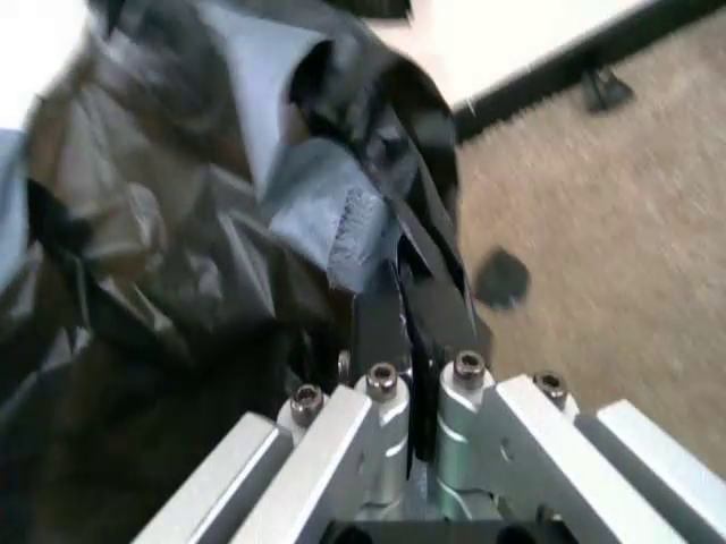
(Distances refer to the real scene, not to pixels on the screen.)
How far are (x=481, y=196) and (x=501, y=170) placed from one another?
0.037m

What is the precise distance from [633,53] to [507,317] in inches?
11.58

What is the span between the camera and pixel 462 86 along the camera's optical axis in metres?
0.454

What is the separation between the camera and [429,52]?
1.395 feet

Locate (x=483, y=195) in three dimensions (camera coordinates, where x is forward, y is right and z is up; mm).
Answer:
(478, 161, 76)

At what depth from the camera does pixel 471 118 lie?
482 mm

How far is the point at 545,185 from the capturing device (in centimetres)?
44.7

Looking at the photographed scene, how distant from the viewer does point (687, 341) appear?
335mm

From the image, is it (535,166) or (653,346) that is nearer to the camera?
(653,346)

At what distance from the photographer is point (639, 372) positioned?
343 millimetres

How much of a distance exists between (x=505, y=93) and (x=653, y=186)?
0.595 feet

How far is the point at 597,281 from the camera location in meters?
0.386

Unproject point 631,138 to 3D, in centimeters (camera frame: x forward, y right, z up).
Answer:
(42.0, 31.3, 11.6)

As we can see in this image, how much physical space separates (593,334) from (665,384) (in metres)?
0.064

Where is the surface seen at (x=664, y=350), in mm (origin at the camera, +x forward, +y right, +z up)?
(340, 285, -54)

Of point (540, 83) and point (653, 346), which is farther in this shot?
point (540, 83)

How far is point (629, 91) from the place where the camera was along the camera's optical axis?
1.424ft

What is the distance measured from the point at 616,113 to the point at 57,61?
652mm

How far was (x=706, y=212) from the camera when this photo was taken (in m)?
0.361

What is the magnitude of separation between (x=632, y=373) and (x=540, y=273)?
0.113 metres
